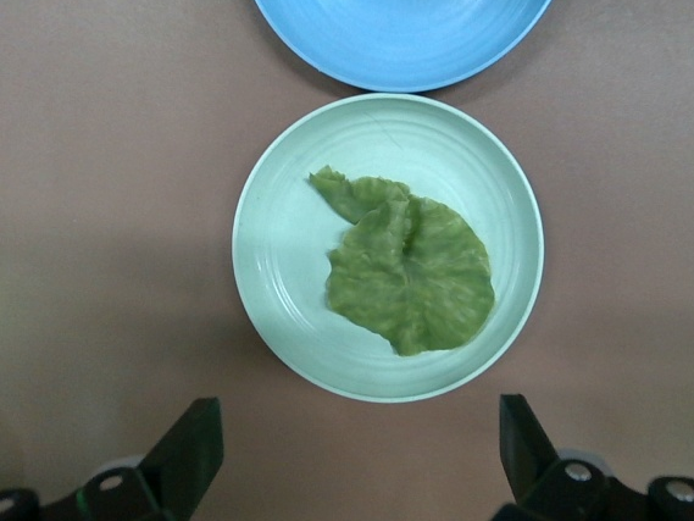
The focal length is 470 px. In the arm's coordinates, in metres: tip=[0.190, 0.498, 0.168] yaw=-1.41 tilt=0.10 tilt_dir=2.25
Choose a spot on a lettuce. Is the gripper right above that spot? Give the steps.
Lettuce: at (410, 265)
Going straight down, the gripper lands at: (394, 284)
Offset right in the image ≈ 0.011 m
Offset up in the image ≈ 0.011 m
Image right, in the arm's axes = (cos(yaw), sin(yaw)) = (cos(-1.41), sin(-1.41)) = (0.160, -0.987)
Image up, in the arm's axes = (-sin(yaw), cos(yaw)) = (0.987, 0.160)
Move = offset right × image right + offset up × image up = 0.011 × (0.160, -0.987) + 0.011 × (0.987, 0.160) = (0.013, -0.009) m
New position = tip + move = (0.190, 0.498) + (0.013, -0.009) = (0.203, 0.489) m
Distance to move = √(0.013² + (-0.009)²) = 0.016 m
Lined up (within 0.02 m)? 0.016 < 0.02, so yes
